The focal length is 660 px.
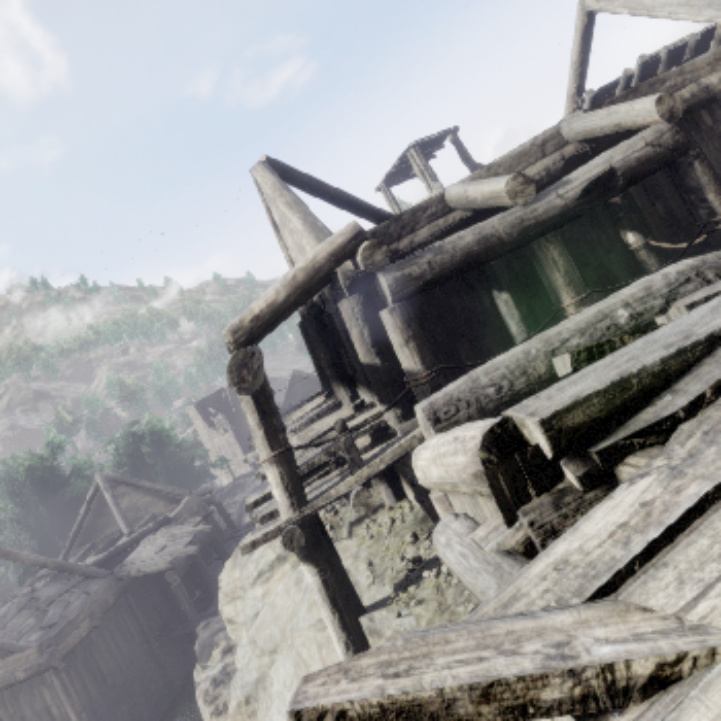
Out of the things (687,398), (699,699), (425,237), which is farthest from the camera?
(425,237)

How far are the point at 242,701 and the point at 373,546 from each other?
432 cm

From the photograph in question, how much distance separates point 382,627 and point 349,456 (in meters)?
3.48

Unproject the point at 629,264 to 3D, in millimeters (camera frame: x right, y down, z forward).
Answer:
(4357, -1672, 11865)

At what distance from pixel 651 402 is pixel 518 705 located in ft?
5.84

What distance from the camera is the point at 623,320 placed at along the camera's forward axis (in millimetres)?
5748

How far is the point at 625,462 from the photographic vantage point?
11.2 feet

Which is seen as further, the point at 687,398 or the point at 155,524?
the point at 155,524

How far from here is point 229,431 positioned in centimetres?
6569

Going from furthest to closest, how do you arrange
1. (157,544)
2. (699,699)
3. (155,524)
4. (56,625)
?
(155,524) > (157,544) > (56,625) > (699,699)

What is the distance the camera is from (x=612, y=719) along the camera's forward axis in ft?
7.13

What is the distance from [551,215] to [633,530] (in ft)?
23.8

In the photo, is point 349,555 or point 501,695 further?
point 349,555

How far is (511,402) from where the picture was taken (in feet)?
18.2

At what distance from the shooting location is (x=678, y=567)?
2.54 meters

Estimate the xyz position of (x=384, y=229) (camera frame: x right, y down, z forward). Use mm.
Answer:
(337, -2284, 11422)

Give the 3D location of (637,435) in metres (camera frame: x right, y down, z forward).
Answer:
(1.22, 0.32, 3.34)

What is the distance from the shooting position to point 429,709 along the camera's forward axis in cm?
221

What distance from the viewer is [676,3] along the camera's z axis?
47.7 feet

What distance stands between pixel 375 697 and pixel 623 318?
14.1 ft

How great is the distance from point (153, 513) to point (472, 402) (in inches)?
1281

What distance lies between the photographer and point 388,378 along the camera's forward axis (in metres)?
11.3

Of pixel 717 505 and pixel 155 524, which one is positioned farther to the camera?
pixel 155 524
